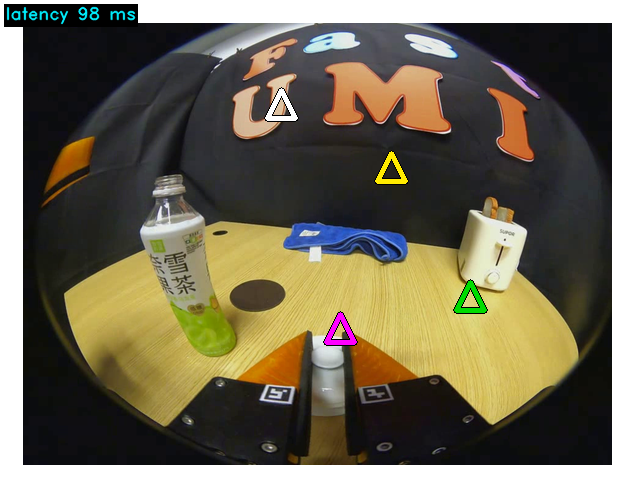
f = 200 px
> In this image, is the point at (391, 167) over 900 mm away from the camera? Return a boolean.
false
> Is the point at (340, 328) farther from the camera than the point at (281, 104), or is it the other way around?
the point at (281, 104)
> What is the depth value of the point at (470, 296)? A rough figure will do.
256 mm
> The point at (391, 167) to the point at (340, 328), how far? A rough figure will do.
435 mm
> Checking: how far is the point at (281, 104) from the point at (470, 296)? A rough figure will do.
755 mm
